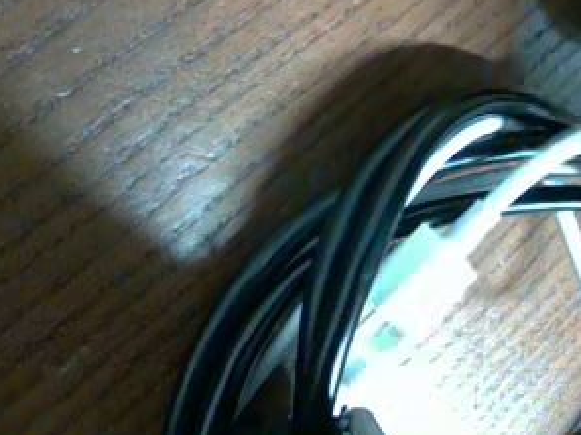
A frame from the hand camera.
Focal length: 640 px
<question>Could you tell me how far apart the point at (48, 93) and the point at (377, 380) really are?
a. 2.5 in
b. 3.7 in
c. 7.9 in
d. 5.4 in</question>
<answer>a</answer>
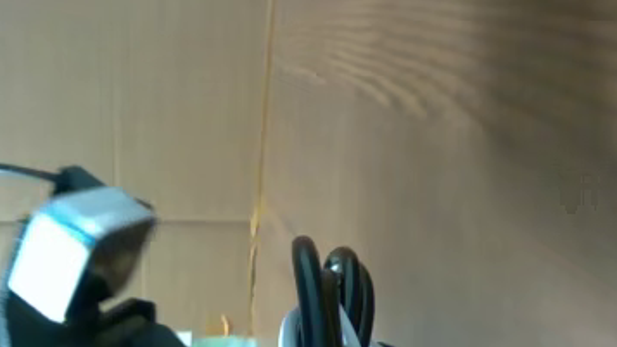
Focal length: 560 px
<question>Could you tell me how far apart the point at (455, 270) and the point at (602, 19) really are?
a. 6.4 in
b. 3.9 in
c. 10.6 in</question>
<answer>a</answer>
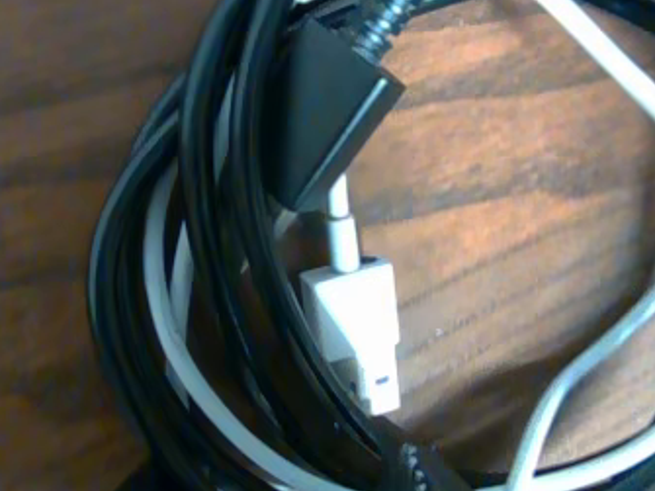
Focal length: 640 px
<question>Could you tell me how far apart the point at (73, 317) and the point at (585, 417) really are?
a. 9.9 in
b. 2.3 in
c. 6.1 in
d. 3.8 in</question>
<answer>d</answer>
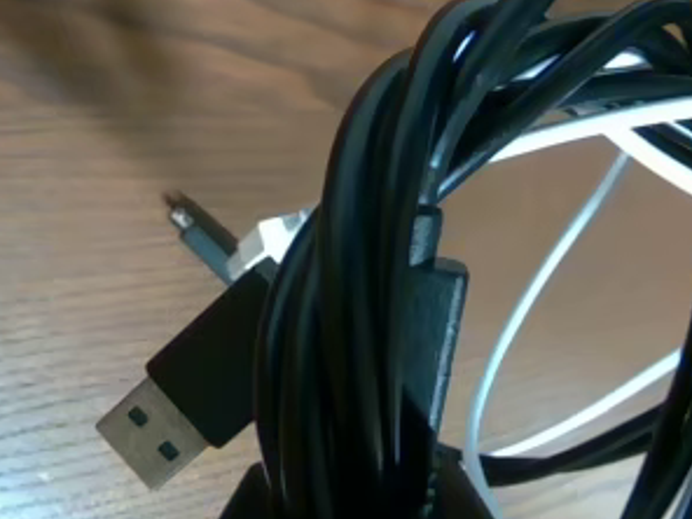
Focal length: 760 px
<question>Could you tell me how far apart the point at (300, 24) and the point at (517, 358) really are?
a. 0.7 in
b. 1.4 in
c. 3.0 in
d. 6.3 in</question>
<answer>d</answer>
